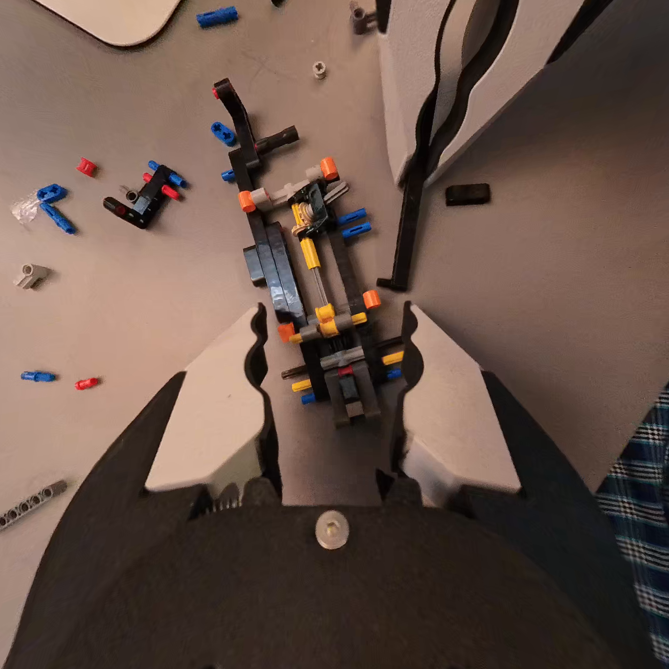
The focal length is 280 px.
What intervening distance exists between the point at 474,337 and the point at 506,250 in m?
0.052

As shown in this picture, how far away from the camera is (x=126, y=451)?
0.066 m

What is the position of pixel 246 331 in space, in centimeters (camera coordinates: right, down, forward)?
(-3.4, -0.1, 10.8)

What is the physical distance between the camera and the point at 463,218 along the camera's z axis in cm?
15.9

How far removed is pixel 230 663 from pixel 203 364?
7.1 centimetres

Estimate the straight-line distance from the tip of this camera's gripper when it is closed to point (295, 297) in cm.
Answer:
2.2

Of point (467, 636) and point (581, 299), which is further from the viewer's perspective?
point (581, 299)

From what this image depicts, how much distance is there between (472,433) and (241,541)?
56 mm

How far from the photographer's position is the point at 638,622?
0.140 feet

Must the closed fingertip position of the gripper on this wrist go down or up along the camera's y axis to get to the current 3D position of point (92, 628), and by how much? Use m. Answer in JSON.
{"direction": "down", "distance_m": 0.056}

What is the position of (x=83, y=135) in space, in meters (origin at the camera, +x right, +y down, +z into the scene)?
(-0.156, -0.124, 0.174)

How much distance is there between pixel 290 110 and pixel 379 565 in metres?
0.212

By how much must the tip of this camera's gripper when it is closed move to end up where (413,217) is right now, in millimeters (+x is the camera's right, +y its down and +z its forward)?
(42, -47, -1)

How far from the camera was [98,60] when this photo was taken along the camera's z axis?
0.175 m

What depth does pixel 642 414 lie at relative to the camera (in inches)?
5.86

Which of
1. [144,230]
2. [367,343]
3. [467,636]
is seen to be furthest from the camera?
[144,230]

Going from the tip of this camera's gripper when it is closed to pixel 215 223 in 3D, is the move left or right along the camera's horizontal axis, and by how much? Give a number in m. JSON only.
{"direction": "left", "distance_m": 0.071}

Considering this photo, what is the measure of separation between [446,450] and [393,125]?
0.137 metres

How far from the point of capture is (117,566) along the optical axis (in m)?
0.048

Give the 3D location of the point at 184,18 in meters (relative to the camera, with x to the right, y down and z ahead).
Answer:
(-0.092, -0.194, 0.172)

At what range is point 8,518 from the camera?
0.161m

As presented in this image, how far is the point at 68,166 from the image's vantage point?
0.571 ft

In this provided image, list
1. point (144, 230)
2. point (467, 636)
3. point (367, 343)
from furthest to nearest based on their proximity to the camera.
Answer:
1. point (144, 230)
2. point (367, 343)
3. point (467, 636)

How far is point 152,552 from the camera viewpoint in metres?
0.047

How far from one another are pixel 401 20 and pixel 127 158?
0.168m
